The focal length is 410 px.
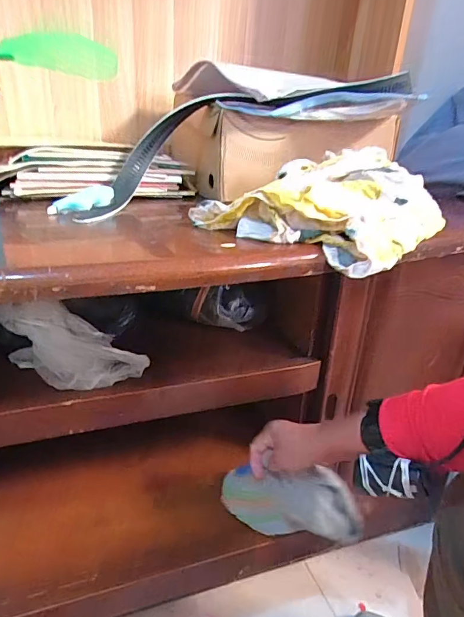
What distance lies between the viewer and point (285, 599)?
0.792 metres

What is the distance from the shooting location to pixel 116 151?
681 mm

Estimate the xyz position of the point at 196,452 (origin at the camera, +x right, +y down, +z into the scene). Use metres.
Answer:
(-0.065, 0.259, 0.724)

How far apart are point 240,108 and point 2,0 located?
0.503 meters

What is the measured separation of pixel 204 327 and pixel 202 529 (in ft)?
1.046

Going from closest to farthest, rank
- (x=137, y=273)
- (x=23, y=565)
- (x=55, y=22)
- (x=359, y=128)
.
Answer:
(x=137, y=273) → (x=23, y=565) → (x=359, y=128) → (x=55, y=22)

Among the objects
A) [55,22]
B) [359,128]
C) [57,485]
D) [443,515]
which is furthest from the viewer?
[55,22]

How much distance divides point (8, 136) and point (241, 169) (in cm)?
45.8

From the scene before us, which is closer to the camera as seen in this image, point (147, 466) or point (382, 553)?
point (147, 466)

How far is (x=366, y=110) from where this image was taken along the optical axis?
0.669 metres

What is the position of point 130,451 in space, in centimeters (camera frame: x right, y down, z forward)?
(-17.9, 25.2, 70.3)

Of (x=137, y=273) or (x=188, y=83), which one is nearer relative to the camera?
(x=137, y=273)

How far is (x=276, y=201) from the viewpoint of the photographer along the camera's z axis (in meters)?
0.434

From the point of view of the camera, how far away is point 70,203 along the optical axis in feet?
1.807

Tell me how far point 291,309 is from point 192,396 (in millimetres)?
237

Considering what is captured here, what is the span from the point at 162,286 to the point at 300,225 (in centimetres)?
17.2

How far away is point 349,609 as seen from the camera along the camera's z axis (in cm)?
77.6

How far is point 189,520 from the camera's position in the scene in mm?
604

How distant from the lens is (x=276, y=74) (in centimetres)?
78.0

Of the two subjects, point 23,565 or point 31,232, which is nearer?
point 23,565

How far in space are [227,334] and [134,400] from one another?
218 mm

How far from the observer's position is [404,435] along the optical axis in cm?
44.5

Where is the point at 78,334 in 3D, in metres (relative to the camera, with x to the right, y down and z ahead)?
(-0.215, 0.037, 0.561)
